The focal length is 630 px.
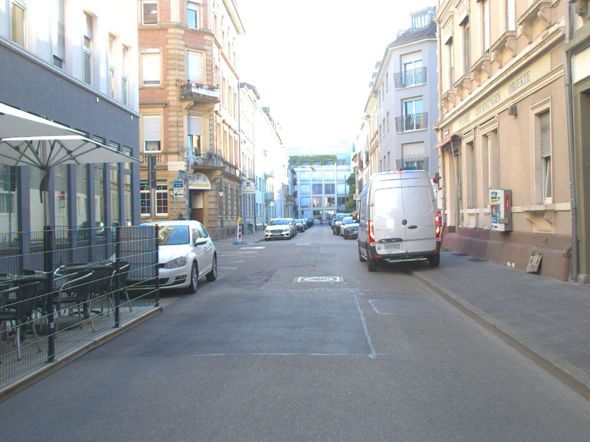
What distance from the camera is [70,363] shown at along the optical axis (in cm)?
675

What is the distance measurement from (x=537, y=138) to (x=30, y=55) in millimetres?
12118

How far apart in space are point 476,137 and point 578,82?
27.2ft

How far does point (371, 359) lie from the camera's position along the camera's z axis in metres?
6.61

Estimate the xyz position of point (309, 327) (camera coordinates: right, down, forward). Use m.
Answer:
(0.19, 1.37, 8.57)

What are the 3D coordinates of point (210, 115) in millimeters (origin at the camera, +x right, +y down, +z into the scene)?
(-5393, -6398, 40509)

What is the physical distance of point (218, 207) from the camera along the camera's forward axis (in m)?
41.7

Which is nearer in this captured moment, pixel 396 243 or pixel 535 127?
pixel 535 127

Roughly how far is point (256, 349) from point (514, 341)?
3194 millimetres

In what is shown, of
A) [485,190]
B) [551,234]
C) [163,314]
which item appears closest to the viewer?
[163,314]

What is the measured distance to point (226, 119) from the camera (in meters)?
46.6

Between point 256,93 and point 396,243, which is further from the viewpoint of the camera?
point 256,93

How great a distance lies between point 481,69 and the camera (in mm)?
18699

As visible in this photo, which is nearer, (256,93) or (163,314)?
(163,314)

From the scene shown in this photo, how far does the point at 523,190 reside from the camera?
1509 cm

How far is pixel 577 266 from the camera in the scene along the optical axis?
11.5 metres

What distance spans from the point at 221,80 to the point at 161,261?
35510 millimetres

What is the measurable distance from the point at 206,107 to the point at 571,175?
3108 cm

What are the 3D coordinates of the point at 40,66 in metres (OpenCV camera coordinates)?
(-6.37, -3.68, 16.15)

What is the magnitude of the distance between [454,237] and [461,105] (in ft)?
15.7

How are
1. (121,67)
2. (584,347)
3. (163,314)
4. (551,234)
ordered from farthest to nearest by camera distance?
(121,67)
(551,234)
(163,314)
(584,347)

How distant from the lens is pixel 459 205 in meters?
23.8

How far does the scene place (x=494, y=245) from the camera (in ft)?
56.7
